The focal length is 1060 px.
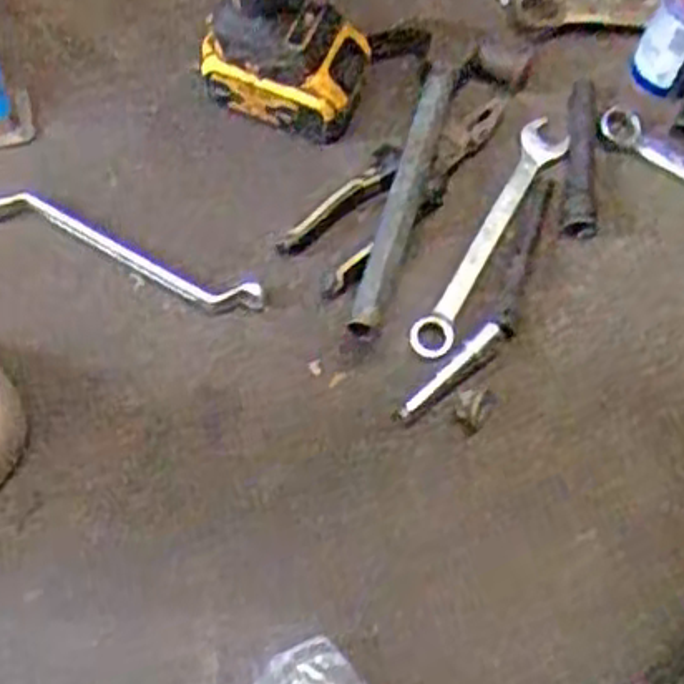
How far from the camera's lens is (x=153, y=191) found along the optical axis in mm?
798

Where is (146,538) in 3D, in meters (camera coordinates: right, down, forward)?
(-0.121, 0.122, 0.659)

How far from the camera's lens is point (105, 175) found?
2.551 feet

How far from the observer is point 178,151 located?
2.598ft

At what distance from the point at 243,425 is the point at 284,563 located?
90 millimetres

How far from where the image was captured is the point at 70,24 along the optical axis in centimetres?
83.3

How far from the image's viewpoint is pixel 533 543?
2.254 ft

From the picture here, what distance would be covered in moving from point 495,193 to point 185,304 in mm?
244

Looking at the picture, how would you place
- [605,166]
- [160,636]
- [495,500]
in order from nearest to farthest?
[160,636]
[495,500]
[605,166]

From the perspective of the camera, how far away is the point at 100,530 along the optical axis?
2.143ft

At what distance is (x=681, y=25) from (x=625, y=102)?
72 mm

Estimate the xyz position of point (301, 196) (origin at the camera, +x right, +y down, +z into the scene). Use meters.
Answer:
(-0.032, -0.113, 0.820)

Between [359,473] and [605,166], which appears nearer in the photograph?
[359,473]

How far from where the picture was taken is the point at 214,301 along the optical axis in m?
0.704

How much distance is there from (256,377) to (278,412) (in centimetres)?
2.8

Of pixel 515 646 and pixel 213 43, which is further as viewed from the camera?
pixel 213 43

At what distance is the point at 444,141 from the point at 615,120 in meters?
0.139

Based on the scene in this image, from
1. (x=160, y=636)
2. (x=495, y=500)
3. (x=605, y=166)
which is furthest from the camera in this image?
(x=605, y=166)

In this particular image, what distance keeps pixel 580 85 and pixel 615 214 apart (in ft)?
0.373

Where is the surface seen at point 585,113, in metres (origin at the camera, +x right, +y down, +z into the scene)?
(0.186, -0.175, 0.813)

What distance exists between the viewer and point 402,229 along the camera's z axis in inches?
28.57

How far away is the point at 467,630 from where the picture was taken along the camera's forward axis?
664 mm

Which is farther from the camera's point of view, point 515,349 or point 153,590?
point 515,349
